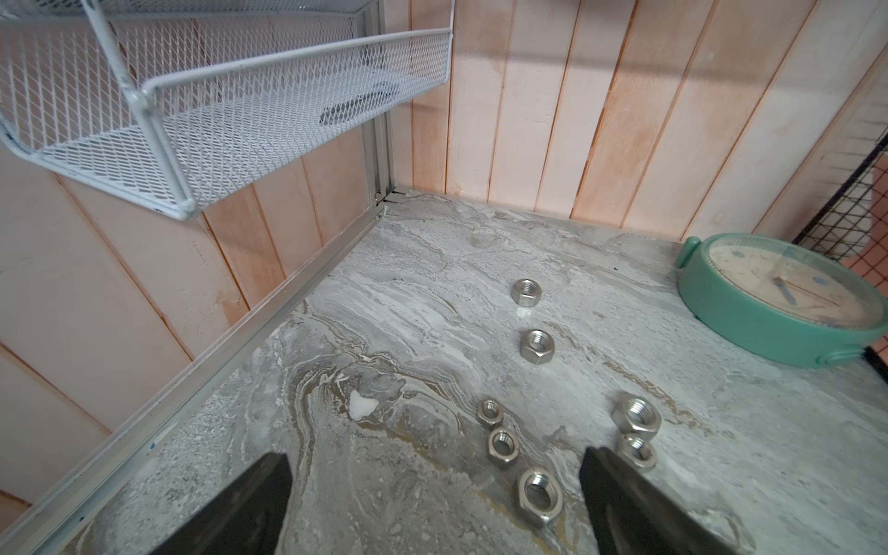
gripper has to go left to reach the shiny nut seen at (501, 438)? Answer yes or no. No
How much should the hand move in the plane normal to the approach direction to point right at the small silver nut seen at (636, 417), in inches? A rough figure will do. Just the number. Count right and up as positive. +5, -3
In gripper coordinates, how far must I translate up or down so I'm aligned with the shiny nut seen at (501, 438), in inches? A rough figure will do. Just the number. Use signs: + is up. -3
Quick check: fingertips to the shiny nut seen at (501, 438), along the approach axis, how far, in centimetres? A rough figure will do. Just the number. 7
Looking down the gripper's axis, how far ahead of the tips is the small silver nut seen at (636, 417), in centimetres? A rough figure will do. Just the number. 8
